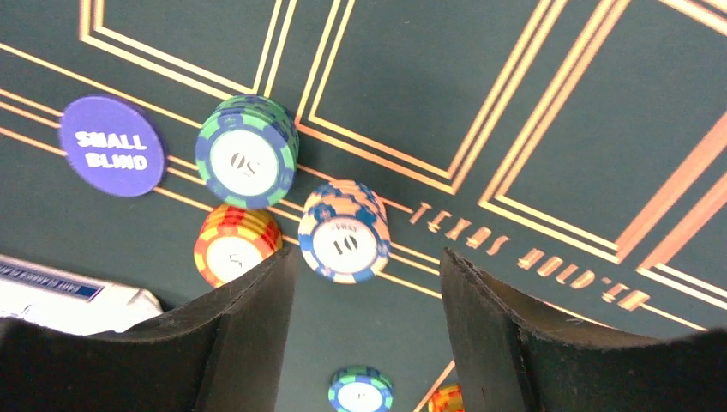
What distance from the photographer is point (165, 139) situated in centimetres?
16.8

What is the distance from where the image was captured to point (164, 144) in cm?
16.8

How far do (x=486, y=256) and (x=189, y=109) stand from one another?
15.5 cm

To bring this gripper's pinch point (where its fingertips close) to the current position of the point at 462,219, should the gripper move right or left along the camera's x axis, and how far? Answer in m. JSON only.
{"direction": "right", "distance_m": 0.046}

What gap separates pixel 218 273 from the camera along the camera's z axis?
18.0cm

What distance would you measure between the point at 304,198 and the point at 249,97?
0.168 feet

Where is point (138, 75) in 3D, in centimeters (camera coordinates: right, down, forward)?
(-9.8, -5.7, 15.6)

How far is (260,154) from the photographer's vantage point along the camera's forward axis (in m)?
0.14

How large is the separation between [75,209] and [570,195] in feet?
0.80

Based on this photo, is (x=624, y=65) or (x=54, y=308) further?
(x=54, y=308)

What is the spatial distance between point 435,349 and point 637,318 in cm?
11.0

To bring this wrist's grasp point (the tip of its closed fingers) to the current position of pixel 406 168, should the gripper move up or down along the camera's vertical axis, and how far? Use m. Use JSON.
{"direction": "up", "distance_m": 0.045}

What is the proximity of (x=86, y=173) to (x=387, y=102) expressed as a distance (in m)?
0.14

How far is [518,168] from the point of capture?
6.49 inches

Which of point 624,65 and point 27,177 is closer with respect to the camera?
point 624,65

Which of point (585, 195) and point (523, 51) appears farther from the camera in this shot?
point (585, 195)

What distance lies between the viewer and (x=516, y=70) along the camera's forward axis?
0.15 meters

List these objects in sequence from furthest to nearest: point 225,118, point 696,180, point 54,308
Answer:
1. point 54,308
2. point 696,180
3. point 225,118

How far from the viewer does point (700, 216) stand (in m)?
0.17

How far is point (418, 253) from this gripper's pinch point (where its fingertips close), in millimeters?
48

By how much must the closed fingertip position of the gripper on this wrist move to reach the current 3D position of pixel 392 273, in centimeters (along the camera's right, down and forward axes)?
(1.3, 0.6, 4.6)

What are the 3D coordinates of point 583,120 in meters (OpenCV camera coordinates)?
(0.089, -0.038, 0.154)

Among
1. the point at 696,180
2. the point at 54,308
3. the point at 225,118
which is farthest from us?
the point at 54,308

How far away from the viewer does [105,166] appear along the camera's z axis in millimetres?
172

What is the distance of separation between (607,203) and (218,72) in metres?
0.18

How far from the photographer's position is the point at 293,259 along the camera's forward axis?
14.7cm

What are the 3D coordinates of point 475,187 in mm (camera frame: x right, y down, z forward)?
(48, -11, 170)
